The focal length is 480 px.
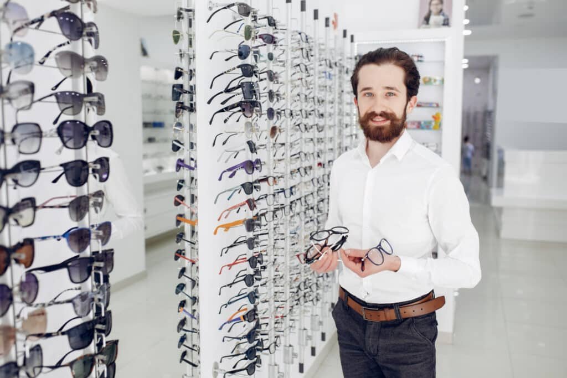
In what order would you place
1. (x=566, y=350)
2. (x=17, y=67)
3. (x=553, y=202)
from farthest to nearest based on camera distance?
(x=553, y=202)
(x=566, y=350)
(x=17, y=67)

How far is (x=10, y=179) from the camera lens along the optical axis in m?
1.09

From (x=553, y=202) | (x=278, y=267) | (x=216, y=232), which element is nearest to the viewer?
(x=216, y=232)

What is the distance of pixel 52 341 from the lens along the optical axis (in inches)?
55.7

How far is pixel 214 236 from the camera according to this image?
2.05 m

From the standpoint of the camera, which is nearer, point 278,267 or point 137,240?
point 137,240

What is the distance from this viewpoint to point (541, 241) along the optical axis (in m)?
7.72

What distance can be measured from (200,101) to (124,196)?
472 mm

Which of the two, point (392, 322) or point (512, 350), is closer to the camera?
point (392, 322)

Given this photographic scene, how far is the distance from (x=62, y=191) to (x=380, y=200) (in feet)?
3.59

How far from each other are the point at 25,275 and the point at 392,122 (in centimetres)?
126

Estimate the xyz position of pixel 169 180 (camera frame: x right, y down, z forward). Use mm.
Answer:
(-476, -37, 2006)

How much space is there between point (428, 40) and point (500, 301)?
2937 mm

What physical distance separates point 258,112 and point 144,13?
0.60 m

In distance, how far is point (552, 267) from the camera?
637 centimetres

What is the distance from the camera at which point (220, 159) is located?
2061mm

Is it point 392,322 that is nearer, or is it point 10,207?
point 10,207

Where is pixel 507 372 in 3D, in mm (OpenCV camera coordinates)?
(1686, 1384, 3611)

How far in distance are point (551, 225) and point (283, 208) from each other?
258 inches

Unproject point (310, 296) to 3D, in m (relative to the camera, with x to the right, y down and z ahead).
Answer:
(0.19, 0.73, 3.28)

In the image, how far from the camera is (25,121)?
128 centimetres

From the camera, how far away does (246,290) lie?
2.34 metres

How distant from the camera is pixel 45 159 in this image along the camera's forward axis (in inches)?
53.7
